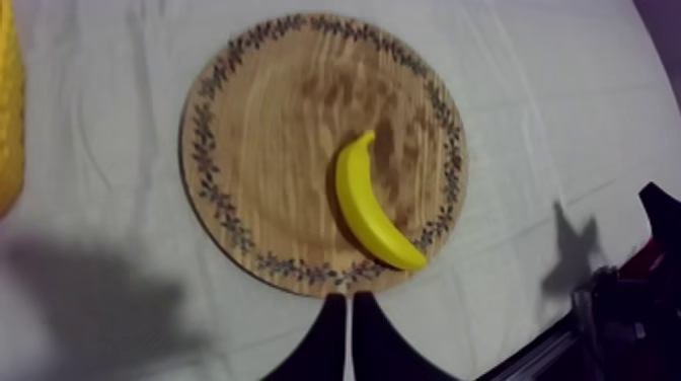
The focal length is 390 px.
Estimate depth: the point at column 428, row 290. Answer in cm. 43.8 cm
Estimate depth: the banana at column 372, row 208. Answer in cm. 40.0 cm
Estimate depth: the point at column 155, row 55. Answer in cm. 36.5 cm
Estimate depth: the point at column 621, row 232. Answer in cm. 59.0 cm
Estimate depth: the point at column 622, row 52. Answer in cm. 68.4 cm
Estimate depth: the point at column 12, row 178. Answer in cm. 26.3 cm
